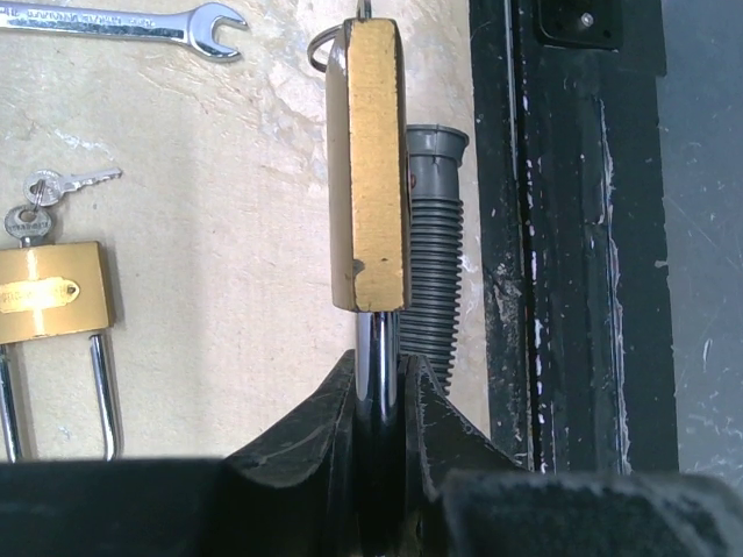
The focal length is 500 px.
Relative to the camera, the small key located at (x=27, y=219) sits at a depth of 253 mm.
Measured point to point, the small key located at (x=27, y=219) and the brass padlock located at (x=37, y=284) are 38 mm apart.
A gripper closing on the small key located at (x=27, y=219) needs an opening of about 20 mm.
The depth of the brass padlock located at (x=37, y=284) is 242 mm.
